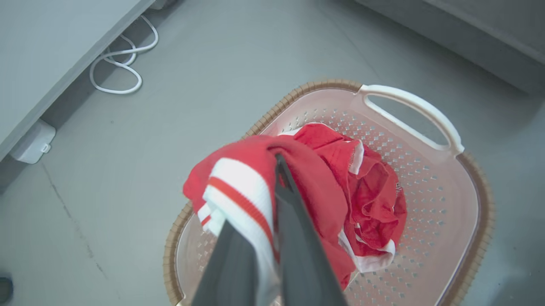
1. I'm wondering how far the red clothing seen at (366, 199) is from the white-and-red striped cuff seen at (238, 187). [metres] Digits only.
0.230
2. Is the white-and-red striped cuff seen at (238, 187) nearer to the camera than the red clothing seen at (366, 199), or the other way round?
white-and-red striped cuff
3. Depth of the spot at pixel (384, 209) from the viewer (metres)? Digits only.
0.255
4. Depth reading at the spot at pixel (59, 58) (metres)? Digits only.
0.367
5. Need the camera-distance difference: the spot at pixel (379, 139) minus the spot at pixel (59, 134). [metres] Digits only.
-0.181
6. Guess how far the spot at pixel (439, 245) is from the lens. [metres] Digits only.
0.206
